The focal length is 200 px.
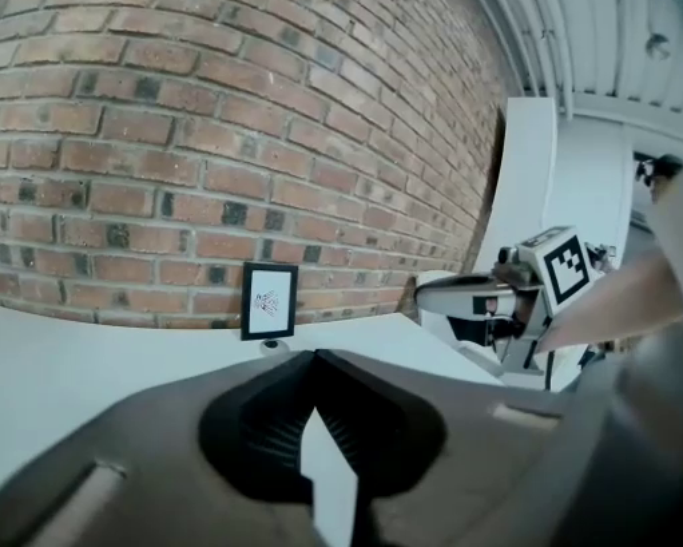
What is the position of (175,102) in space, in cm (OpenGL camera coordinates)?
(-24.2, 25.6, -17.8)

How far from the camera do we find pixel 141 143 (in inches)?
6.86

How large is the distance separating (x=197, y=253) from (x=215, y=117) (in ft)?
0.767

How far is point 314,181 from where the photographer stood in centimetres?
37.6

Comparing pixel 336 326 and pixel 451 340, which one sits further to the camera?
pixel 451 340

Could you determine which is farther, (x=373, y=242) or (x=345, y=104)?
(x=373, y=242)

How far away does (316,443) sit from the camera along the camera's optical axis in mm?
217

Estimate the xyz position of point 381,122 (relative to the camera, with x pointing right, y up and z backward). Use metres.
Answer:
(0.106, 0.359, -0.409)

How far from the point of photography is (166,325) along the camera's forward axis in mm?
304

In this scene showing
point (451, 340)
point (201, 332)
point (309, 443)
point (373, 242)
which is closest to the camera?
point (309, 443)

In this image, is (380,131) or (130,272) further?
(380,131)

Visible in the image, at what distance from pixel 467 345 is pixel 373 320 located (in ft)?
2.269

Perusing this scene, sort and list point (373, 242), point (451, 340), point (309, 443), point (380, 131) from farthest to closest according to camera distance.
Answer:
1. point (451, 340)
2. point (373, 242)
3. point (380, 131)
4. point (309, 443)

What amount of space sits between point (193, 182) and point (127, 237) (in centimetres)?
14.4

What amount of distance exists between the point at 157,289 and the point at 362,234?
0.471 m

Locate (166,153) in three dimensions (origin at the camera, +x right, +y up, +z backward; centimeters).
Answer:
(-26.2, 18.0, -20.5)

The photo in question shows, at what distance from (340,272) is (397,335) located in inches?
9.76

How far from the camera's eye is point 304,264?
1.449ft

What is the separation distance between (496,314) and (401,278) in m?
0.528

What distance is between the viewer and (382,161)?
1.504 ft

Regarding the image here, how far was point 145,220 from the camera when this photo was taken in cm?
22.3

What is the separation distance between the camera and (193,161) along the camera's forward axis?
0.235m

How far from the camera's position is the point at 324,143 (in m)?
0.353
